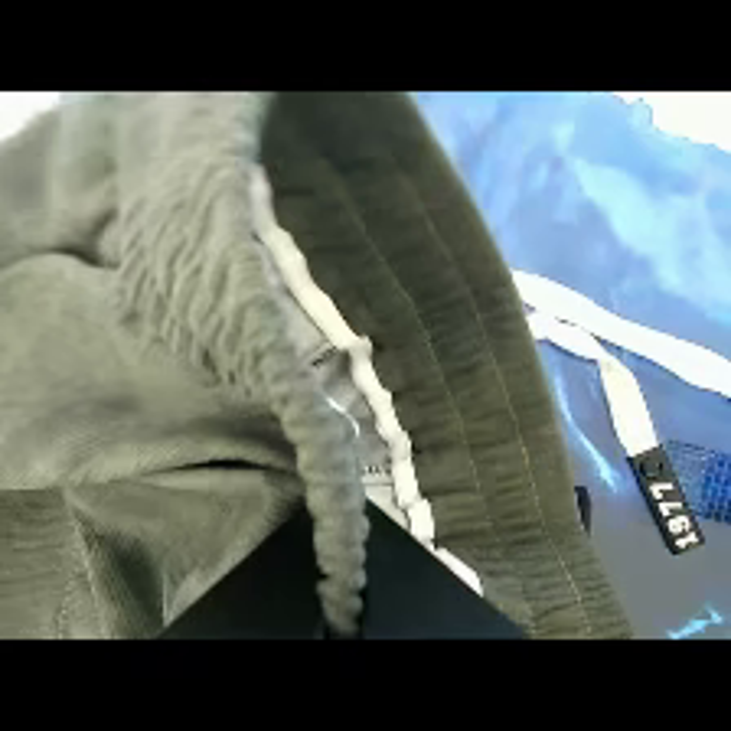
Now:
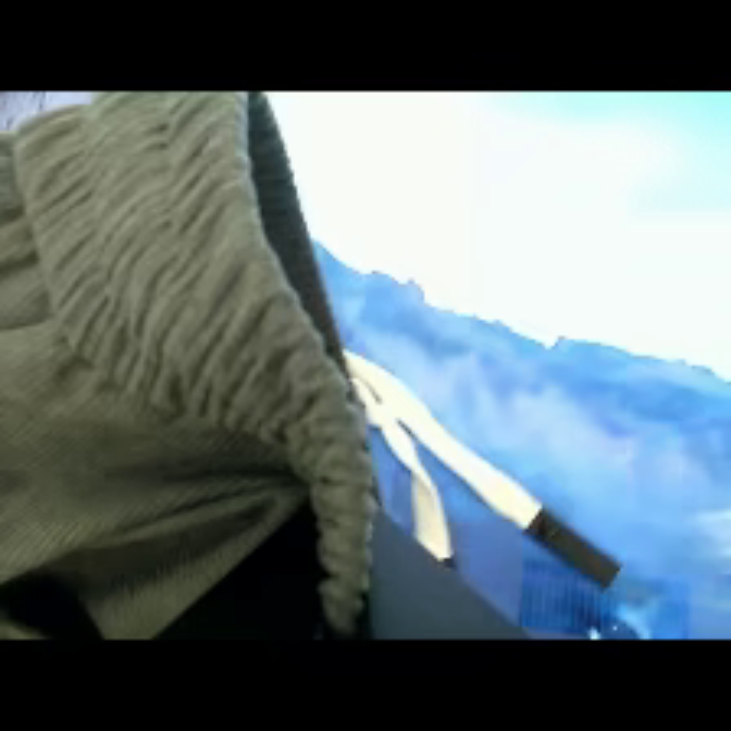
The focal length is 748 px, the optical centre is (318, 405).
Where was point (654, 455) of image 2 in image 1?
out of view
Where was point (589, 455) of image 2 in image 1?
out of view
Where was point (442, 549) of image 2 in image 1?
[632, 414]
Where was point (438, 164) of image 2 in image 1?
out of view
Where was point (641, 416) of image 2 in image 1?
out of view
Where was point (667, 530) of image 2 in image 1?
out of view
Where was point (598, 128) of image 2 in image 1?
out of view
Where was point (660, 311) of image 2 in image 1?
out of view
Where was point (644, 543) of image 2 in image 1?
out of view
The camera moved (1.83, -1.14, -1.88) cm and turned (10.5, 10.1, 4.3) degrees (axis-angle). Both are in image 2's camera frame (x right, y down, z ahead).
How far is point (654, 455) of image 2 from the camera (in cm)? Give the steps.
In image 1: out of view, so can't triangulate
Depth by eye ~ 33.1 cm
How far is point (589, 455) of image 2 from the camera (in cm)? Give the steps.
In image 1: out of view, so can't triangulate
Depth by eye ~ 33.2 cm
